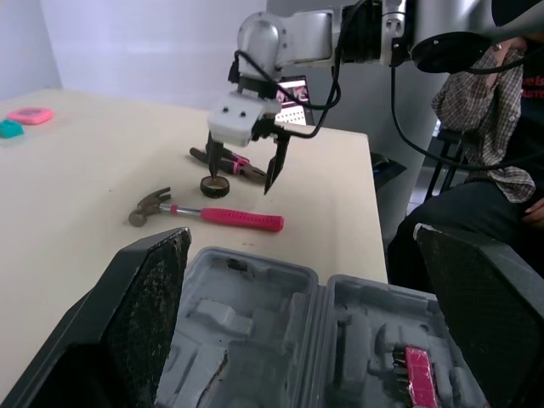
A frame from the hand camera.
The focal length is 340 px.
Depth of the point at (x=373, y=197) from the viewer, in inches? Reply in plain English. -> Close to 19.1 in.
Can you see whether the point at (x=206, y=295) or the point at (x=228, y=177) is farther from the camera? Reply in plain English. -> The point at (x=228, y=177), by depth.
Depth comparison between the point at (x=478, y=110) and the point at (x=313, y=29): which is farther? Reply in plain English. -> The point at (x=478, y=110) lies farther out.
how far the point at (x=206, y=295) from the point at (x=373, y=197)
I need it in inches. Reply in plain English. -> Roughly 11.5 in in a straight line.
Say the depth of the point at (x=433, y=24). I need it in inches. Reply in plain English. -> 11.7 in.
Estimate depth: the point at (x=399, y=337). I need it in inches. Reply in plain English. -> 10.4 in or so.
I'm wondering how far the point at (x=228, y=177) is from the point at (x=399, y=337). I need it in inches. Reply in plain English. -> ~12.6 in
